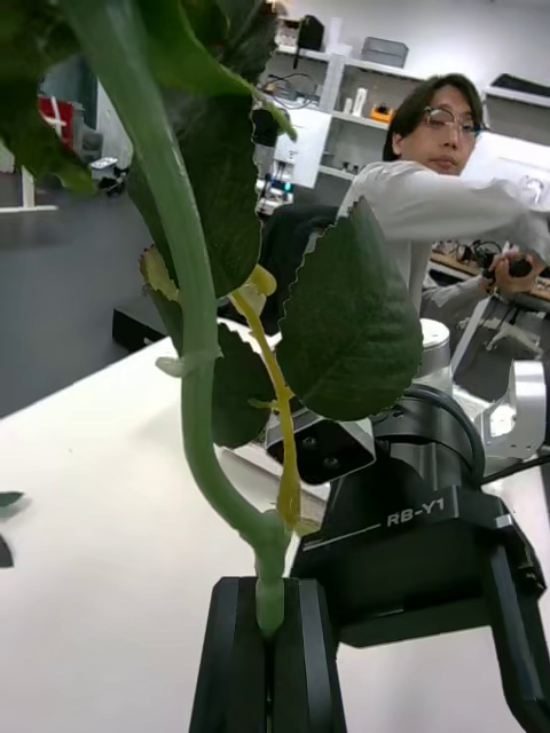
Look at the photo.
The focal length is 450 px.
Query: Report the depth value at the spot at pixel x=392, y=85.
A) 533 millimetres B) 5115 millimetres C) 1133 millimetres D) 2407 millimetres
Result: B) 5115 millimetres
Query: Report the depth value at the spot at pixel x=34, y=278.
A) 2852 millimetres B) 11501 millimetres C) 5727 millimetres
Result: A) 2852 millimetres
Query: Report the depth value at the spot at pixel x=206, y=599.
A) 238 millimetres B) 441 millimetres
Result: B) 441 millimetres
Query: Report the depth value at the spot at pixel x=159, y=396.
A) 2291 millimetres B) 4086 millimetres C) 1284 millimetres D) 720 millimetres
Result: D) 720 millimetres
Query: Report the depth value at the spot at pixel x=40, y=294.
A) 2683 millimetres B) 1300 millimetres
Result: A) 2683 millimetres
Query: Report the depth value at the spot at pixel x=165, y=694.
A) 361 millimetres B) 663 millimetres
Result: A) 361 millimetres
